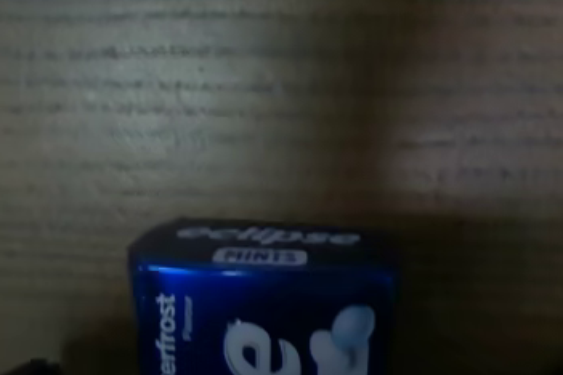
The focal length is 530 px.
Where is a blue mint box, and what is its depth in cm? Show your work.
Location: (265, 337)
Opposite edges: (141, 354), (385, 354)
Span in pixels = 385 - 141 = 244 px
Physical span: about 3.6 cm
Depth = focal length * physical span / span in pixels = 530 * 3.6 / 244 = 7.8 cm
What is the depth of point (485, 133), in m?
0.09
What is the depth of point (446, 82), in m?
0.09
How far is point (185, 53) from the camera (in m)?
0.09
